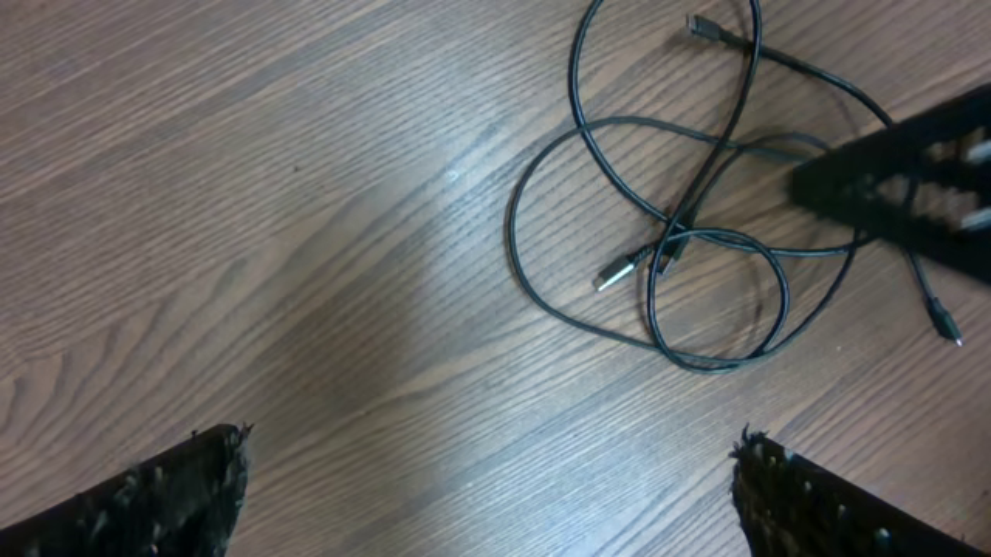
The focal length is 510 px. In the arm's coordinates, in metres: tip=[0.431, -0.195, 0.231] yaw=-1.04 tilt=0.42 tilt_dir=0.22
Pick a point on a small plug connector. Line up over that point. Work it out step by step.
Small plug connector: pixel (945, 324)
Going straight down, the gripper lands at: (444, 310)
Offset right in the picture ~ 0.368 m
Offset up in the picture ~ -0.009 m
Picture right, in the arm's axes = (cos(yaw), sin(yaw)) = (cos(-1.04), sin(-1.04)) = (0.506, -0.862)
Picture up, in the arm's axes = (-sin(yaw), cos(yaw)) = (0.862, 0.506)
Move = offset right * picture right + offset up * picture up = 0.368 * (0.506, -0.862) + (-0.009) * (0.862, 0.506) = (0.178, -0.322) m
New position = tip + move = (0.431, -0.195) + (0.178, -0.322) = (0.609, -0.517) m
Distance to move = sqrt(0.178**2 + (-0.322)**2) = 0.368 m
Lined up already (within 0.02 m)? 0.368 >= 0.02, so no
